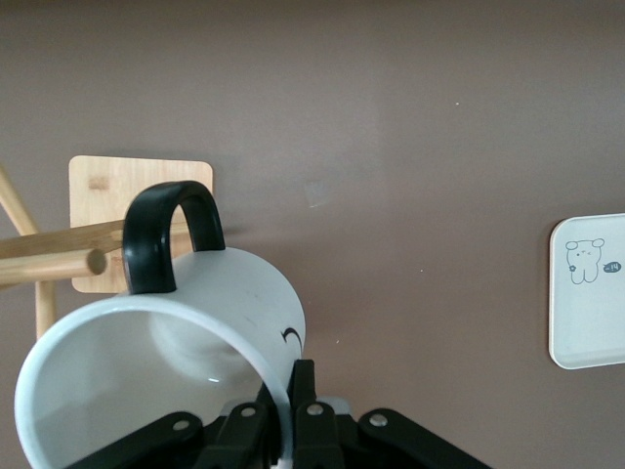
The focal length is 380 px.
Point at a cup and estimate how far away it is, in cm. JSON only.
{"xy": [209, 359], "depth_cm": 21.7}
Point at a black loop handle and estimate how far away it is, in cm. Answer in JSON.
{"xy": [148, 268], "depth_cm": 12.7}
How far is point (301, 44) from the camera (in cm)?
45.4
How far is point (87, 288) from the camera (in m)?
0.45
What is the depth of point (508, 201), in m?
0.51
